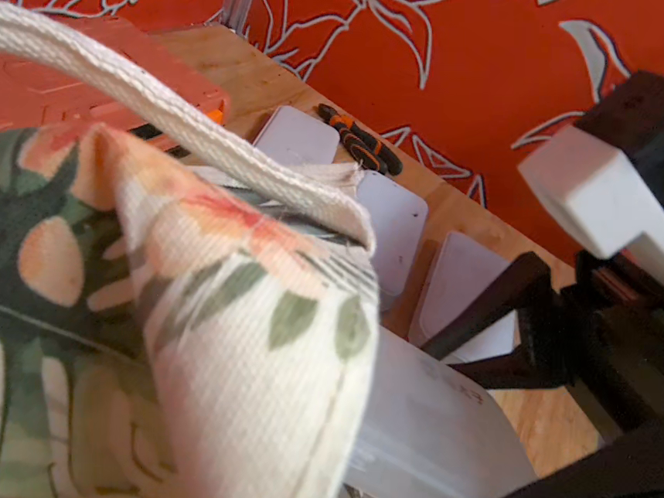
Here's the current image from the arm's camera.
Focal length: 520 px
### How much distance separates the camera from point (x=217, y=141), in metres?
Roughly 0.138 m

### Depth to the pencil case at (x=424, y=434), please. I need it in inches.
Roughly 8.6 in

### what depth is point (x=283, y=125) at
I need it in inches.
Roughly 25.1 in

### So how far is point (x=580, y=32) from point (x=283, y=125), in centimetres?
Roughly 41.5 cm

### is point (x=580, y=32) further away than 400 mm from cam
Yes

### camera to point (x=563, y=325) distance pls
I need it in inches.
Roughly 11.0 in

